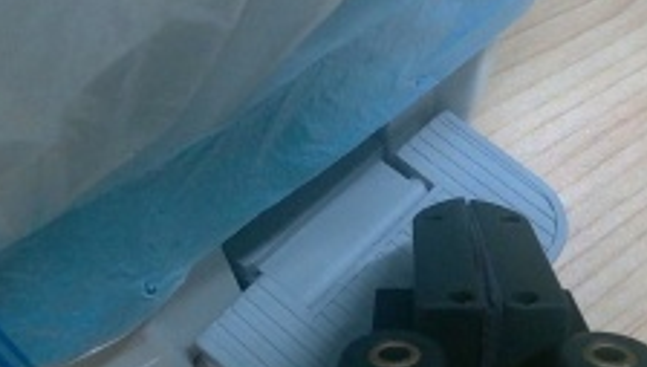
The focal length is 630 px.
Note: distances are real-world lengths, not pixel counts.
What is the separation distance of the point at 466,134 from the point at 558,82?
44 mm

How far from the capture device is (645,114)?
0.147m

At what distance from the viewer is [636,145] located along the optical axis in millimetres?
141

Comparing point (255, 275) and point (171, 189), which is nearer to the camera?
point (171, 189)

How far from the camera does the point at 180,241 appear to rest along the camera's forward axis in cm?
8.0

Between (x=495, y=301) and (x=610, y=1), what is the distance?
13.4 centimetres

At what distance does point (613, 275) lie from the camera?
12.2cm

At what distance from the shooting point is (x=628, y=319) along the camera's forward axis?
0.115 metres

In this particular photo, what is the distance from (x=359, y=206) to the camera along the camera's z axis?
12.3cm

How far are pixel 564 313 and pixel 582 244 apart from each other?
6.2cm

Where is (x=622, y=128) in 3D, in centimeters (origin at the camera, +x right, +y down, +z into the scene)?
(7.2, -1.4, 14.5)

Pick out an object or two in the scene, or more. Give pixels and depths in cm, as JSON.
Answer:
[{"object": "ribbed grey pedal", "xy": [374, 261], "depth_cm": 11.6}]

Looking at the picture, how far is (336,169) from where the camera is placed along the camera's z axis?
0.404 ft

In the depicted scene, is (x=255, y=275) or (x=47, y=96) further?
(x=255, y=275)

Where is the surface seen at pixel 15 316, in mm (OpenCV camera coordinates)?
(-31, 13, 66)

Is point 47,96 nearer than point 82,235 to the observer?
Yes

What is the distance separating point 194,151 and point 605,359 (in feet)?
0.172

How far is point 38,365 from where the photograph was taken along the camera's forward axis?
73 millimetres
